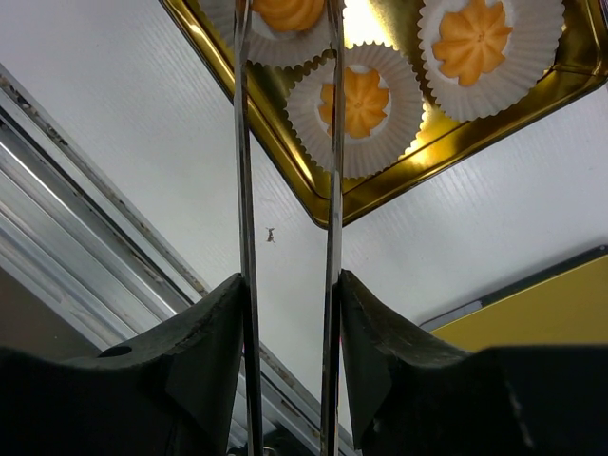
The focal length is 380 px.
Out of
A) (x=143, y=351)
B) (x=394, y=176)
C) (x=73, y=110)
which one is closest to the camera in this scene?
(x=143, y=351)

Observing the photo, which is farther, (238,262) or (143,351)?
(238,262)

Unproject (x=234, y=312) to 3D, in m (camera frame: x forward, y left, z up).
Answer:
(0.113, 0.022, -0.024)

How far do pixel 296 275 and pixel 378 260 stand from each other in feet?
0.215

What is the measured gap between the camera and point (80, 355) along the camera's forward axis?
35.2 centimetres

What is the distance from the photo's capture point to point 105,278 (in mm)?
312

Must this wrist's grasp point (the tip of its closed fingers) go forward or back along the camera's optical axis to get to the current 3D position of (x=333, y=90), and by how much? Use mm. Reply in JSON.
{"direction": "forward", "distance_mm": 63}

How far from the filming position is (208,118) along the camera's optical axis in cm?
24.8

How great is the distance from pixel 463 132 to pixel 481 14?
63 millimetres

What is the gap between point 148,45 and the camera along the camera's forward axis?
0.755 ft

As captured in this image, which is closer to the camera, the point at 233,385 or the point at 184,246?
the point at 233,385

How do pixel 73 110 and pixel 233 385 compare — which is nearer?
pixel 233 385

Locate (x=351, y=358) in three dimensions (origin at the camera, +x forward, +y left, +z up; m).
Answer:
(0.094, -0.012, -0.032)

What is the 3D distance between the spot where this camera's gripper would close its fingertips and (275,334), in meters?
0.197

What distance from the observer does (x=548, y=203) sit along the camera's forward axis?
0.265m

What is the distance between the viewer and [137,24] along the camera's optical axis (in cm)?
22.5

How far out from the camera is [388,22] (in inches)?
8.05

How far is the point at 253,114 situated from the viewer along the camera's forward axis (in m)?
0.207

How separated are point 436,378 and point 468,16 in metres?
0.224

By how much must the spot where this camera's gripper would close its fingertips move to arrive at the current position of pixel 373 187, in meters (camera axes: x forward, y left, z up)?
(0.077, -0.046, 0.045)

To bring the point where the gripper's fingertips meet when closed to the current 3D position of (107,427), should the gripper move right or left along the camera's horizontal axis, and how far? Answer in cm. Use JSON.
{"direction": "left", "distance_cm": 2.1}

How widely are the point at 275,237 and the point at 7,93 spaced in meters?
0.204

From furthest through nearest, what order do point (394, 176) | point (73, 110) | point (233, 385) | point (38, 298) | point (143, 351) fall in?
point (38, 298) → point (73, 110) → point (394, 176) → point (233, 385) → point (143, 351)

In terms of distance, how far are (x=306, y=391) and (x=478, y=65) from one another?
0.310 meters

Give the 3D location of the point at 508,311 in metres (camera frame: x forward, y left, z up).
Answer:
(0.295, -0.161, -0.064)

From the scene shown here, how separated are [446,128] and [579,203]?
12.3 cm

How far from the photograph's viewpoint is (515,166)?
25.4 centimetres
